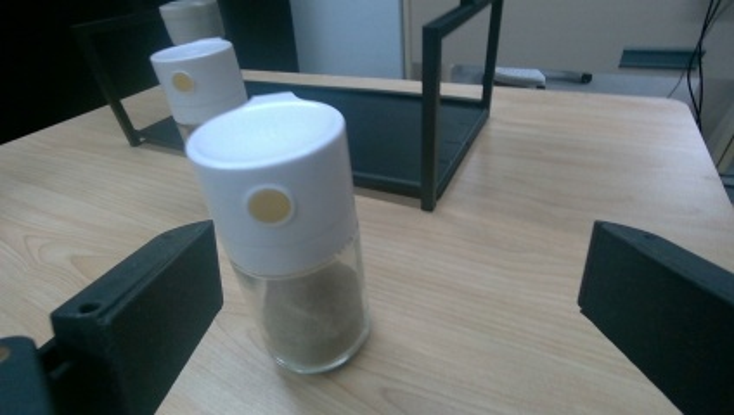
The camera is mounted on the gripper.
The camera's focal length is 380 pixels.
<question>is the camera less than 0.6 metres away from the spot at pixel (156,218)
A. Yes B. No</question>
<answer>A. Yes</answer>
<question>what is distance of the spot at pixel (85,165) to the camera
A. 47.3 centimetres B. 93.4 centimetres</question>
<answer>A. 47.3 centimetres</answer>
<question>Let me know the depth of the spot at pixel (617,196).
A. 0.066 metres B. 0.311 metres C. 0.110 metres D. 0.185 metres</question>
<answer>B. 0.311 metres</answer>
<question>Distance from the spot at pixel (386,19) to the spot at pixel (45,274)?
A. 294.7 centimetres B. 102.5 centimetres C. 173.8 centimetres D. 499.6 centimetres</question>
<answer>C. 173.8 centimetres</answer>
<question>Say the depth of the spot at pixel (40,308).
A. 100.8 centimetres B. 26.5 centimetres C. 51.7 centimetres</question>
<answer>B. 26.5 centimetres</answer>
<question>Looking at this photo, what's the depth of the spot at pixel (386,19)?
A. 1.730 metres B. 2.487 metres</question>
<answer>A. 1.730 metres</answer>
